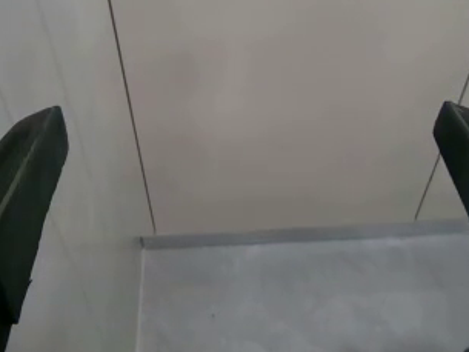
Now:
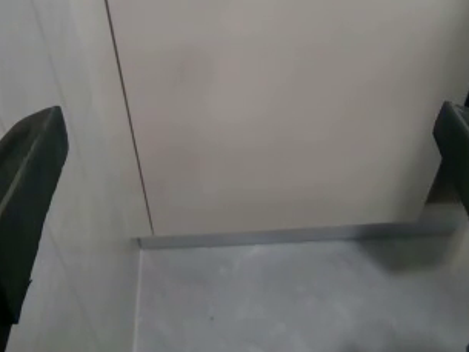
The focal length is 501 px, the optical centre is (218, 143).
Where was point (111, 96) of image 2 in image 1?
[115, 96]
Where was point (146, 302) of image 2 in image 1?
[149, 300]
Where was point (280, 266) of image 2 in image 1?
[281, 266]
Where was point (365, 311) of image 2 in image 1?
[365, 310]
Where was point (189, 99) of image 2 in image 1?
[191, 99]
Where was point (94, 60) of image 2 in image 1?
[98, 62]
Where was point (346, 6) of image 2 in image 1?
[344, 9]
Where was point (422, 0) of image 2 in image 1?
[418, 3]
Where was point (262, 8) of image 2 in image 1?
[261, 11]
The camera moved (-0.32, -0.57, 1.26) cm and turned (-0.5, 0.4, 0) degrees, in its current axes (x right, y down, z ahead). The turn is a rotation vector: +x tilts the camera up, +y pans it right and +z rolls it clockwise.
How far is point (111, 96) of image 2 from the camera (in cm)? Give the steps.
Same point in image 1: (115, 96)
Lens distortion: small
Without the rotation = (115, 96) rotated by (0.5, -0.4, 0) degrees = (111, 92)
Shift in y = 92 - 96 = -4 px, too small to triangulate
Estimated depth ≈ 56.2 cm
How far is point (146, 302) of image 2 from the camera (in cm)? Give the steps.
Same point in image 1: (149, 300)
Lens distortion: small
Without the rotation = (149, 300) rotated by (0.5, -0.4, 0) degrees = (146, 295)
Shift in y = 295 - 302 = -7 px, too small to triangulate
Estimated depth ≈ 76.3 cm
